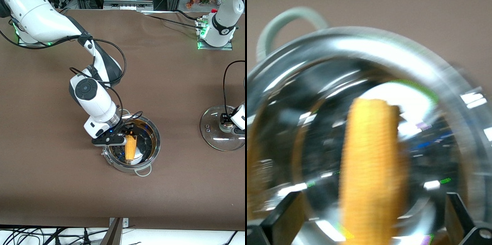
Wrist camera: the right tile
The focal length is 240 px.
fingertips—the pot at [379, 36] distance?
11.7cm from the fingertips.
